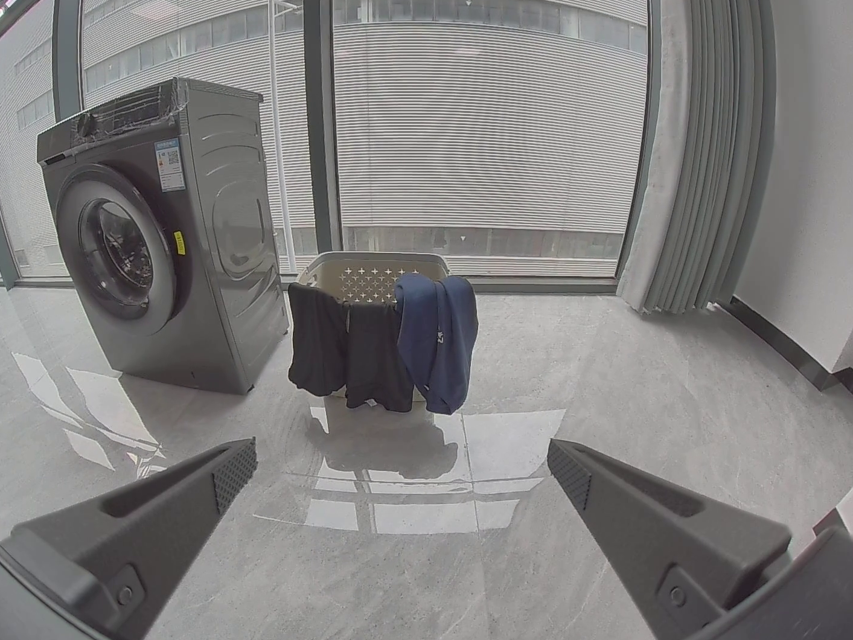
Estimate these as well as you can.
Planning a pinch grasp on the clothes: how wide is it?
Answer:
about 123 millimeters
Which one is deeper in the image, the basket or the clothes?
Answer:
the basket
